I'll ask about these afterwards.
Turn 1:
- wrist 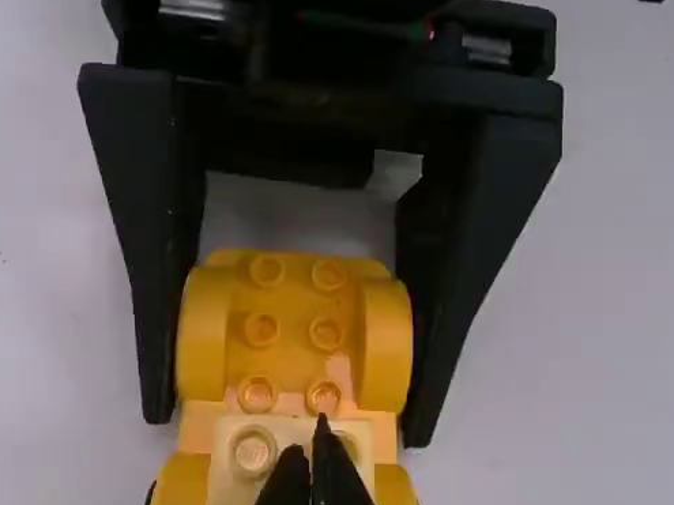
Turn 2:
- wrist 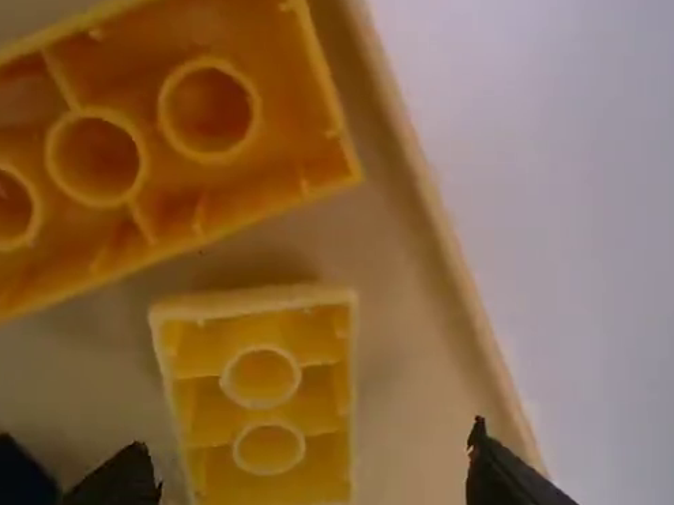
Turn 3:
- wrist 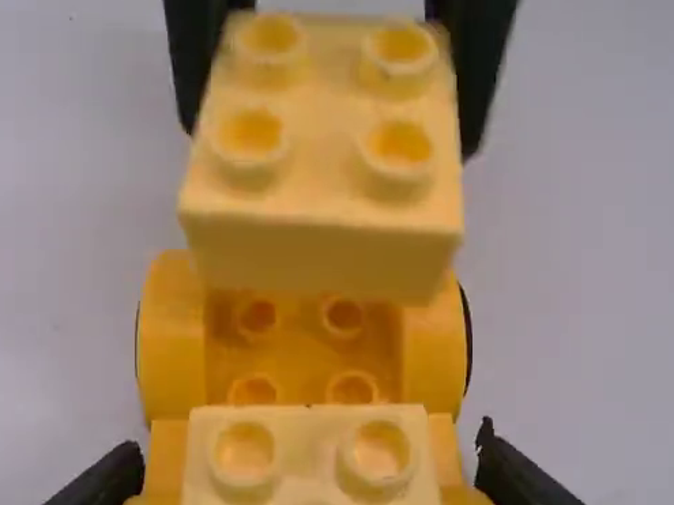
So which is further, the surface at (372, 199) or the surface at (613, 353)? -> the surface at (613, 353)
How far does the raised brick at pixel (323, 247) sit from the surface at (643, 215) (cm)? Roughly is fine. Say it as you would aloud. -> thirteen centimetres
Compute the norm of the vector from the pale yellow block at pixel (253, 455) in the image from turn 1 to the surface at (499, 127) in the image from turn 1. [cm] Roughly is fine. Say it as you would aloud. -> eight centimetres
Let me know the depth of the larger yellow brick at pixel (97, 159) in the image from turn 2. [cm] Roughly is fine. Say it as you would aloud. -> eight centimetres
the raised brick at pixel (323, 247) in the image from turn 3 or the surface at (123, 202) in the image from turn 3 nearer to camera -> the raised brick at pixel (323, 247) in the image from turn 3
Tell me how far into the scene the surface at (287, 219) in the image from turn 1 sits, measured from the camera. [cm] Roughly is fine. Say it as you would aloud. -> seventeen centimetres
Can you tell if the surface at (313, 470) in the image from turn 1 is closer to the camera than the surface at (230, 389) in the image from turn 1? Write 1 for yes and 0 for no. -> 1
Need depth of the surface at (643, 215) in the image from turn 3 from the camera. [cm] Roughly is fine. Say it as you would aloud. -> sixteen centimetres
